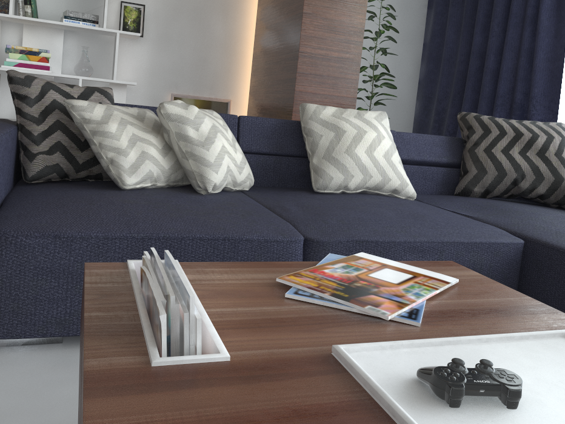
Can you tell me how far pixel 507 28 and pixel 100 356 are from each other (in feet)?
13.0

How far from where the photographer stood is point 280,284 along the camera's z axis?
0.96 meters

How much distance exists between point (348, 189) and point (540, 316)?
1.35 m

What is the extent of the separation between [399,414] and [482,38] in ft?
13.6

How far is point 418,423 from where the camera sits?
0.57 metres

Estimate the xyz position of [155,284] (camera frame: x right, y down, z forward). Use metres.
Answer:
(-0.18, 0.10, 0.78)

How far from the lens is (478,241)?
176 centimetres

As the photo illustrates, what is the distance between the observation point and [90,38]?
13.1 ft

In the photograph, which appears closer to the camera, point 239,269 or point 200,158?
point 239,269

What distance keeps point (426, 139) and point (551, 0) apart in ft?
5.50

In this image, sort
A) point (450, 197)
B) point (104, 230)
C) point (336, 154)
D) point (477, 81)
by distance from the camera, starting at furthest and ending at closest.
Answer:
point (477, 81) > point (450, 197) > point (336, 154) > point (104, 230)

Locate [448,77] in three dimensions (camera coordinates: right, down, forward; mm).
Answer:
(1426, -1148, 4494)

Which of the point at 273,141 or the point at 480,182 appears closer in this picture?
the point at 273,141

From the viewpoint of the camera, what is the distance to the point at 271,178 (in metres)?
2.42

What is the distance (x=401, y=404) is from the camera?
1.97ft

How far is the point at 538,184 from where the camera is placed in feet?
8.43

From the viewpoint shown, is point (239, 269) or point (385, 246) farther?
point (385, 246)

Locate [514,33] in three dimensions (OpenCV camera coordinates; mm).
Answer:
(1695, -1294, 3771)

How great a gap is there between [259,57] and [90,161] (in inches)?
97.4

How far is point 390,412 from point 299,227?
3.61 feet

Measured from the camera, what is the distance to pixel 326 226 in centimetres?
169

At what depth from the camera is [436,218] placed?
77.4 inches

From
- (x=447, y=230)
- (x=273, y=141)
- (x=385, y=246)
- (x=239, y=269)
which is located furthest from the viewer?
(x=273, y=141)
